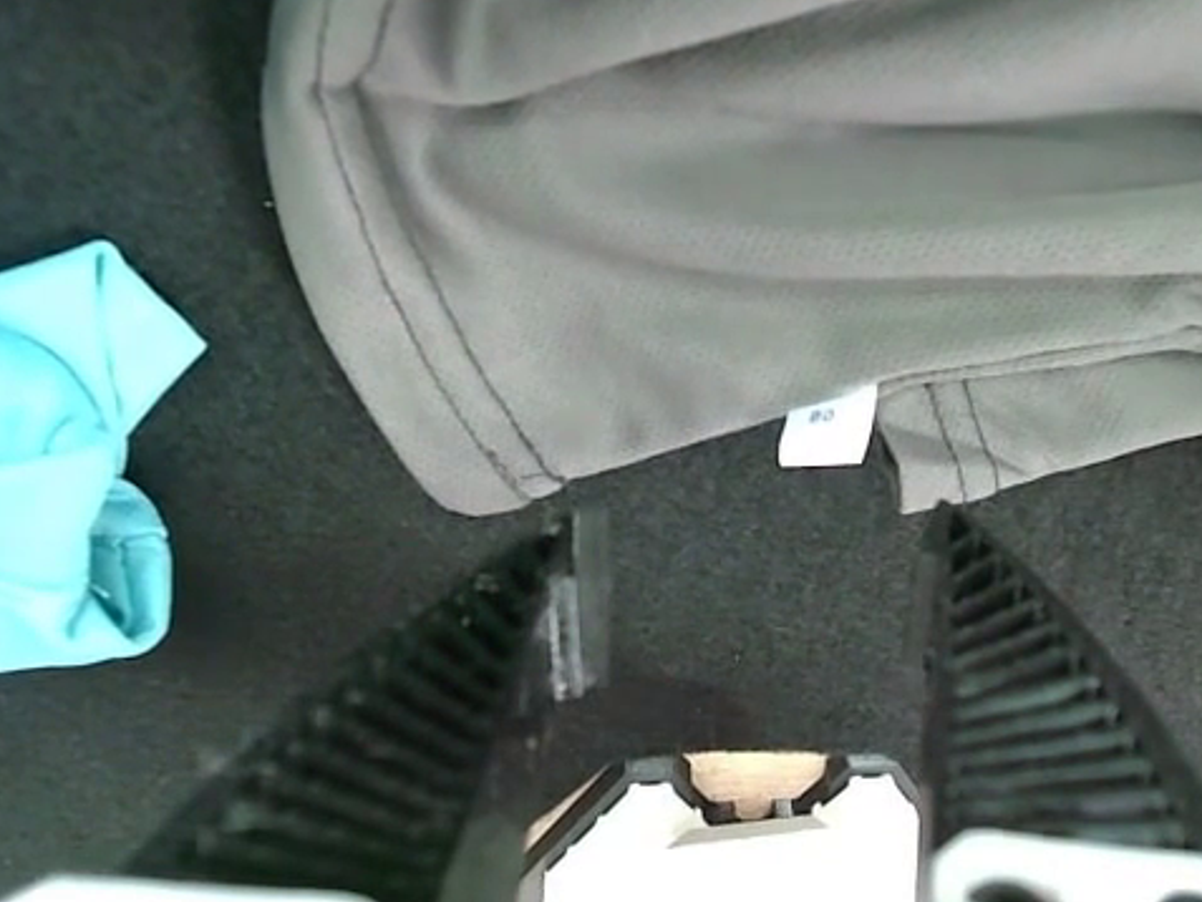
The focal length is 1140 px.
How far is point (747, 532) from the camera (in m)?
0.212
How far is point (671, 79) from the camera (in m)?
0.153
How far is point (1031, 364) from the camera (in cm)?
18.0
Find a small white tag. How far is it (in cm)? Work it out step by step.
Location: (822, 429)
Opposite edges: (784, 425), (870, 425)
Apparent span = 870 - 784 = 86 px
Real span ≈ 1.4 cm
Distance from the camera = focal length · real span / apparent span = 1140 · 1.4 / 86 = 18.6 cm
